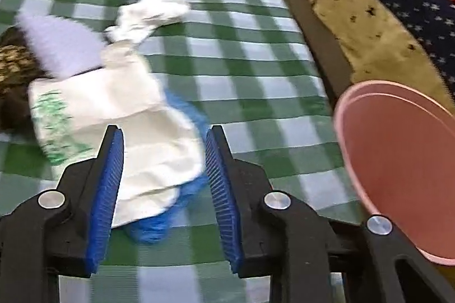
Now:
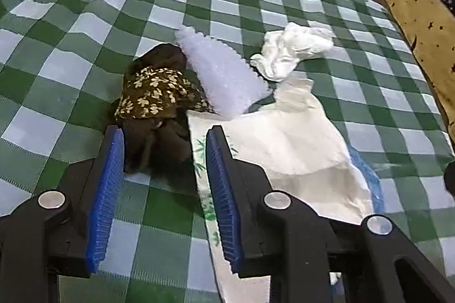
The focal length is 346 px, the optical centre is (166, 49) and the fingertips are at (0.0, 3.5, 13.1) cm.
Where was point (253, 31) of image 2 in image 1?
[116, 7]
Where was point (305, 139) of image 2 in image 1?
[124, 89]
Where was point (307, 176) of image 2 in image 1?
[125, 119]
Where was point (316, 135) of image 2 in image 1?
[134, 84]
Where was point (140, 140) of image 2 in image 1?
out of view
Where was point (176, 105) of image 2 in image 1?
[20, 74]
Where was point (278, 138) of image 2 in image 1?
[103, 91]
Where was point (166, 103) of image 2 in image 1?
[8, 73]
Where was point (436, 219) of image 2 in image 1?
[296, 157]
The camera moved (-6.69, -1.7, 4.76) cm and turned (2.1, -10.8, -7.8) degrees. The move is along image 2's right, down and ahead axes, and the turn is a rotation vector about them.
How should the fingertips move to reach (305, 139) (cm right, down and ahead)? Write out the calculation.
Same point in image 1: (124, 89)
Lens distortion: too large to triangulate
Depth by eye ≈ 17.9 cm
Right of the camera ≈ 7.9 cm
Down from the camera ≈ 5.1 cm
Offset = (right, down, depth) - fingertips = (7.9, 5.1, 17.9) - (0.0, 3.5, 13.1) = (7.9, 1.6, 4.8) cm
If I closed now, would that point be between the fingertips? no
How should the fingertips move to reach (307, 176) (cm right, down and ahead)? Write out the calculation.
Same point in image 1: (125, 119)
Lens distortion: too large to triangulate
Depth by eye ≈ 16.5 cm
Right of the camera ≈ 7.6 cm
Down from the camera ≈ 6.8 cm
Offset = (right, down, depth) - fingertips = (7.6, 6.8, 16.5) - (0.0, 3.5, 13.1) = (7.6, 3.3, 3.4) cm
If I closed now, would that point be between the fingertips? no
